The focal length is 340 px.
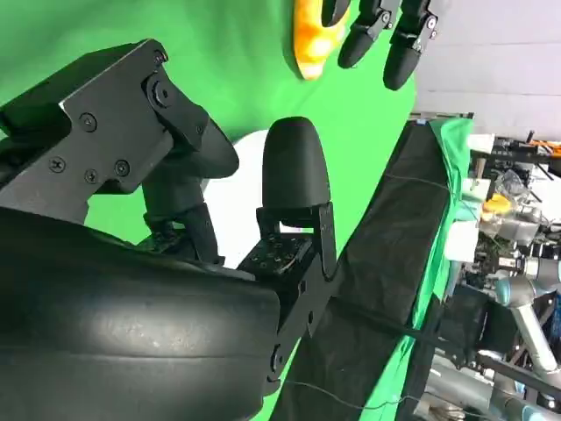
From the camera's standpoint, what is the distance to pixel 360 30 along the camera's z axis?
0.825 ft

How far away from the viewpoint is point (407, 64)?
0.841 ft

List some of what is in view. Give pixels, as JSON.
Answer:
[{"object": "plate", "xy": [238, 202]}]

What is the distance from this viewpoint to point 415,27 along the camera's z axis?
24.9cm

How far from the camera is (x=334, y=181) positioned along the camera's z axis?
533 mm

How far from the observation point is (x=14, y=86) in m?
0.182

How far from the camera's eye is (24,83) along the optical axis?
0.185m

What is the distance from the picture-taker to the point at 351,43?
25.6 centimetres

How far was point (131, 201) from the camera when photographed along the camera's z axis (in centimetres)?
25.3
